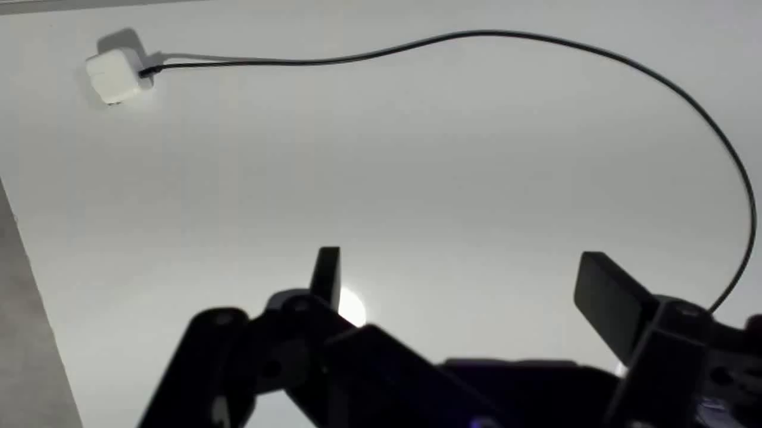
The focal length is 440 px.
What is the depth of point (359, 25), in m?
0.430
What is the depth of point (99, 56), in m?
0.417
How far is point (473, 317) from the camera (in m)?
0.530
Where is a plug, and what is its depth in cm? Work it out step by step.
Position in the image: (115, 66)
Endpoints: (92, 85), (142, 64)
Apparent span = sqrt((142 - 92)**2 + (85 - 64)**2) = 54 px
True span ~ 5.0 cm
Distance from the camera = focal length * true span / apparent span = 440 * 5.0 / 54 = 40.7 cm
